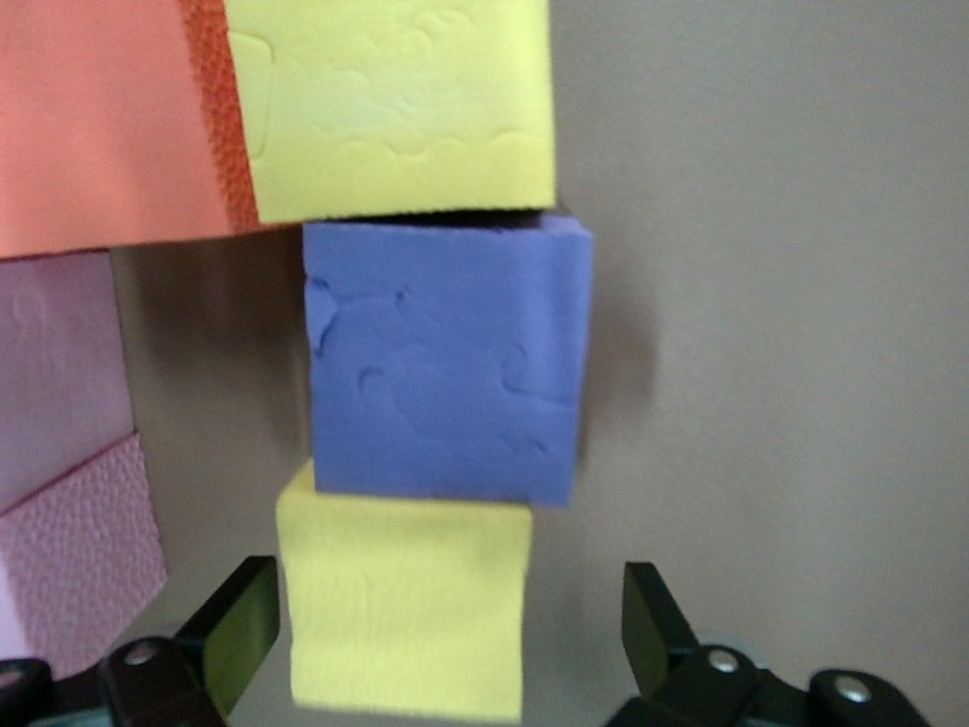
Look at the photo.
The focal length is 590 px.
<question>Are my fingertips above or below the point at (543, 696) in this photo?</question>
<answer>above</answer>
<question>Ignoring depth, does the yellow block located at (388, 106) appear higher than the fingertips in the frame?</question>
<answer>yes</answer>
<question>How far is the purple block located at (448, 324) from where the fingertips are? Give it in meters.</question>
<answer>0.083</answer>
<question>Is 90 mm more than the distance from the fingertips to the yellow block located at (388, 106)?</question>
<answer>no</answer>
